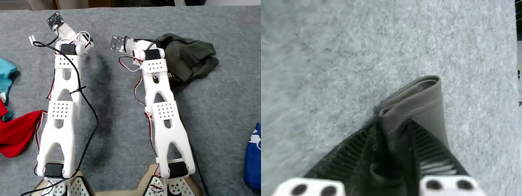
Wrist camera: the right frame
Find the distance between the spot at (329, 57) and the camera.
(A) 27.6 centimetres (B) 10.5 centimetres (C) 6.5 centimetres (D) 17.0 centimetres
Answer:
B
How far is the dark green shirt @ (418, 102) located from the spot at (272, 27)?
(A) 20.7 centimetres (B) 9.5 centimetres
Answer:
B
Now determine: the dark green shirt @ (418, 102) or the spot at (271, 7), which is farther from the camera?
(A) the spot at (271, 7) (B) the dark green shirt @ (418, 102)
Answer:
B
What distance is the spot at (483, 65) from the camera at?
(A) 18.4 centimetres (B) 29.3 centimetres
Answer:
A
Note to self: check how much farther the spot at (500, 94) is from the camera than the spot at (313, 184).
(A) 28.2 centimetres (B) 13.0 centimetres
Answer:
B
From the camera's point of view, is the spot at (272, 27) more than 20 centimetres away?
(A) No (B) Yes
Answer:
A
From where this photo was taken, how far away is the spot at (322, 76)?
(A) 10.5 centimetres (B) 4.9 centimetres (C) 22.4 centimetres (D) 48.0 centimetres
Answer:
A
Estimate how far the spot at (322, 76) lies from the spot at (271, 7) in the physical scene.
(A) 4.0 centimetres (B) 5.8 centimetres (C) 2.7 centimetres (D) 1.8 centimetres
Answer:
A
